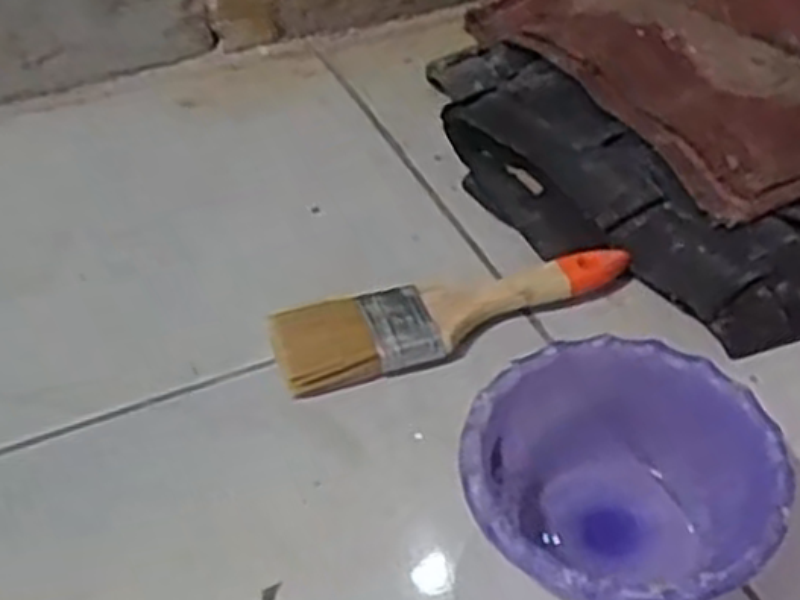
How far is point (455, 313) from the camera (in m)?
0.55
